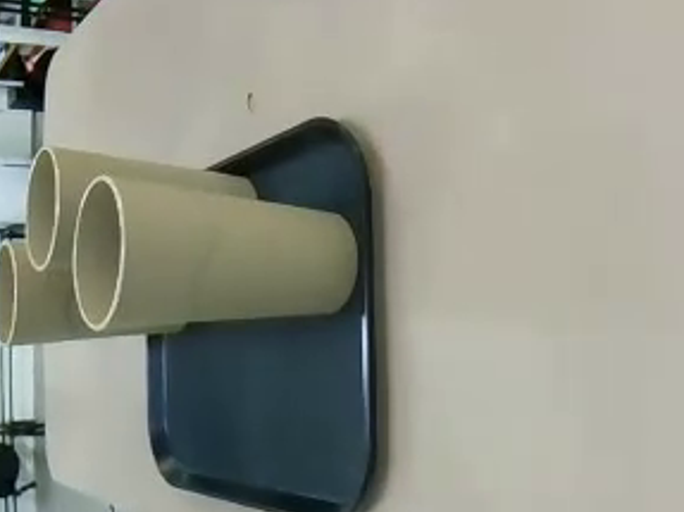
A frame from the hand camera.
- Which one is less deep in the scene, the surface at (x=258, y=46) or the surface at (x=632, y=486)?
A) the surface at (x=632, y=486)
B) the surface at (x=258, y=46)
- A
- How far does the camera sit from the surface at (x=577, y=370)?
A) 31.0 inches
B) 15.4 inches
C) 21.8 inches
D) 10.8 inches
- B
- Tell me if the surface at (x=527, y=55) is nearer to the camera than 9.8 inches.
A) Yes
B) No
- B
- Depth estimate for the surface at (x=284, y=420), please.
A) 33.6 inches
B) 16.5 inches
C) 23.5 inches
- C
- Find the distance between the surface at (x=75, y=210) and the camera.
A) 11.5 inches
B) 40.3 inches
C) 21.5 inches
- C
- distance the surface at (x=527, y=55) and the surface at (x=75, y=210)
A) 22.6 inches
B) 11.9 inches
C) 43.1 inches
D) 82.2 inches
- B
- How far away from the viewer does the surface at (x=501, y=5) sit?
A) 17.6 inches
B) 41.3 inches
C) 63.2 inches
D) 27.0 inches
- A
